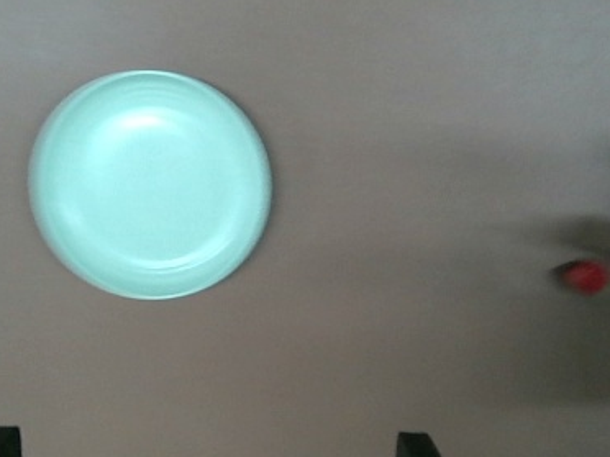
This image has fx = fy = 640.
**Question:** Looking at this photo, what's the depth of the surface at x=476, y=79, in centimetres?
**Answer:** Looks like 56.3 centimetres.

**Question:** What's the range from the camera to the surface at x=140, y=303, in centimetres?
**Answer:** The camera is 58.1 centimetres from the surface at x=140, y=303.

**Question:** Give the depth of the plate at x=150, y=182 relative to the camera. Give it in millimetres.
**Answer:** 549 millimetres or so.

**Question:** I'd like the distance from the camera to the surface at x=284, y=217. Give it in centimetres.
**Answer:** About 57.4 centimetres from the camera.

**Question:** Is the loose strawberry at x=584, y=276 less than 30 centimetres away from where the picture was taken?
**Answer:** no

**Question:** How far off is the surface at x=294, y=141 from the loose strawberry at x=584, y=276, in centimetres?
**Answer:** Somewhere around 29.1 centimetres.

